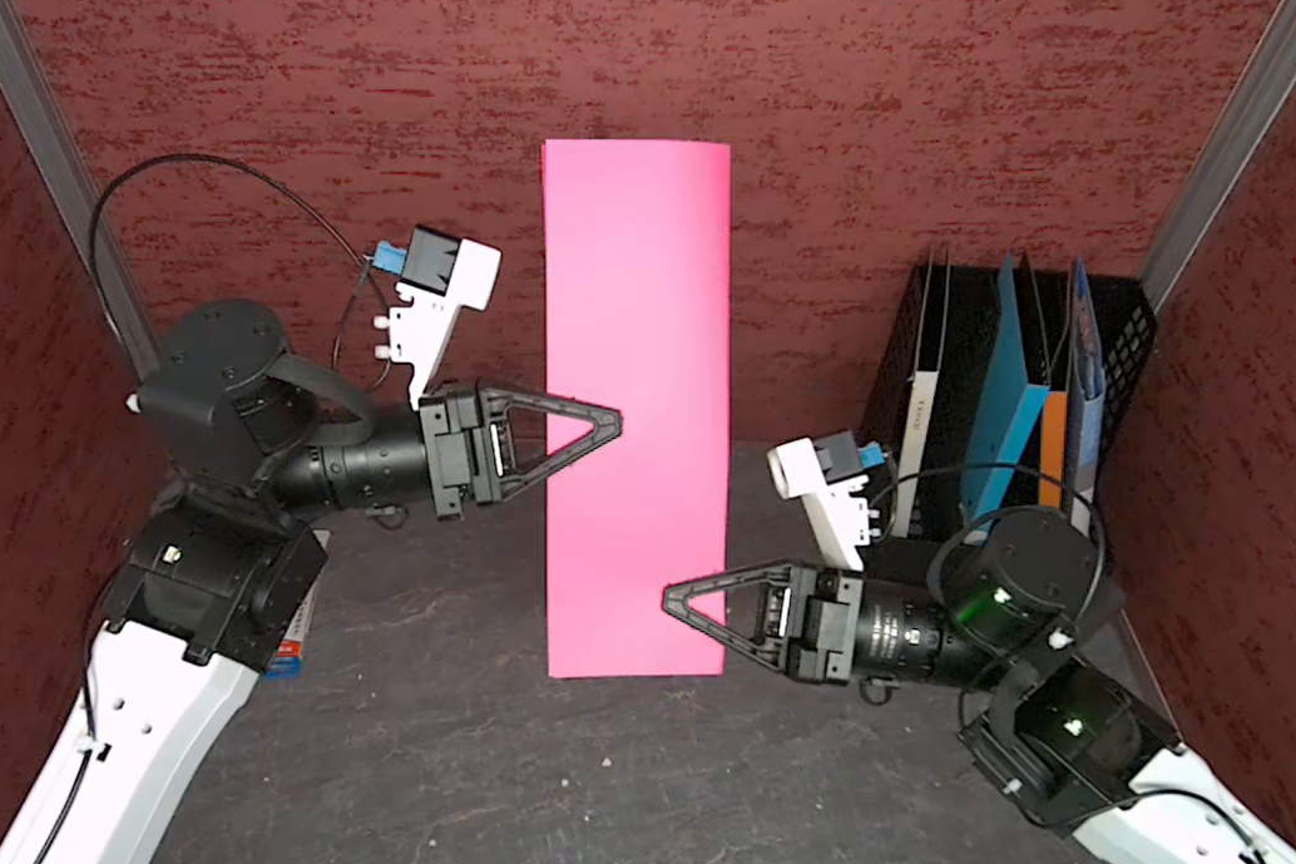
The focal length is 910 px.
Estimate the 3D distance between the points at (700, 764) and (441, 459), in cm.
60.0
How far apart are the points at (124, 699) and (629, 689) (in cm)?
64.7
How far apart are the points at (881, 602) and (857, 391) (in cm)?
73.8
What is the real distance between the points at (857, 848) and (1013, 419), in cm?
44.8
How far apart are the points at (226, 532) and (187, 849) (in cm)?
56.6
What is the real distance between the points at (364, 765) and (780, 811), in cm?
42.9
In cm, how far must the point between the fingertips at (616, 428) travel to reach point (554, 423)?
3.4
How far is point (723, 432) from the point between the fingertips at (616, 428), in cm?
6.4
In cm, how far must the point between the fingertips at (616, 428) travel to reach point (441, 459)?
10.4
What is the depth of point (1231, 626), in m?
0.94
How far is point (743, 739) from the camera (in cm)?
96.0
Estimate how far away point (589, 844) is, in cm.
89.1
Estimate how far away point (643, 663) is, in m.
0.54
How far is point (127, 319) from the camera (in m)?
1.08
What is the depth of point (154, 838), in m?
0.43
